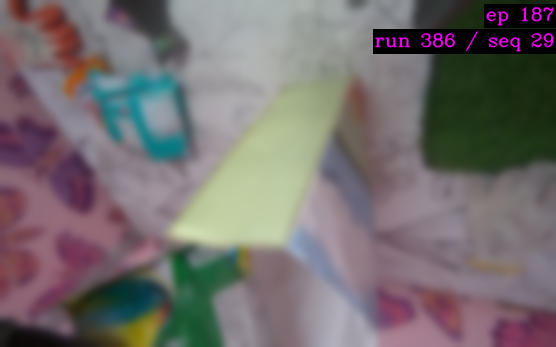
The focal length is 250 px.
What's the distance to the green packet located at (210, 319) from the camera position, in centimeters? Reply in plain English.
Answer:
Relative to the camera, the green packet located at (210, 319) sits at a depth of 19.2 cm.
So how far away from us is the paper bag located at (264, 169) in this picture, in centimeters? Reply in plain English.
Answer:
The distance between the lens and the paper bag located at (264, 169) is 23.1 cm.
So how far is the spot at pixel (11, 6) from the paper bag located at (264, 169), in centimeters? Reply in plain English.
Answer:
distance from the spot at pixel (11, 6) to the paper bag located at (264, 169) is roughly 59.3 cm
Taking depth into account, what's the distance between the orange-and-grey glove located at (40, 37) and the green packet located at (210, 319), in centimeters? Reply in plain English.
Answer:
The distance separating the orange-and-grey glove located at (40, 37) and the green packet located at (210, 319) is roughly 60.2 cm.
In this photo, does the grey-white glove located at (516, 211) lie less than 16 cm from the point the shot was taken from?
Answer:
Nope
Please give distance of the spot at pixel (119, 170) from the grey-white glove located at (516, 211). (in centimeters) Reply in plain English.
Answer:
The estimated distance from the grey-white glove located at (516, 211) to the spot at pixel (119, 170) is 86.3 cm.
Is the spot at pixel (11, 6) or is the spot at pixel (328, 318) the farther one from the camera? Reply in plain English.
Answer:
Measured from the camera, the farther of the spot at pixel (11, 6) and the spot at pixel (328, 318) is the spot at pixel (11, 6).
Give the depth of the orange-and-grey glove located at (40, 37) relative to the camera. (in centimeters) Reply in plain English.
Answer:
The orange-and-grey glove located at (40, 37) sits 49.4 cm from the camera.
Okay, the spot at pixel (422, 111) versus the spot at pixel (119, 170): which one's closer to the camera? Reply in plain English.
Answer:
Weighing the spot at pixel (422, 111) against the spot at pixel (119, 170) for camera distance, the nearer is the spot at pixel (422, 111).
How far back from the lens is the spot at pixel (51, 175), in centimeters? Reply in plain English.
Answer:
The camera's distance to the spot at pixel (51, 175) comes out to 73.9 cm.
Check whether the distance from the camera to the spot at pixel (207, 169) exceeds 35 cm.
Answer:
Yep
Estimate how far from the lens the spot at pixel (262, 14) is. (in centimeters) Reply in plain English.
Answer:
Looking through the camera, the spot at pixel (262, 14) is about 33.4 cm away.
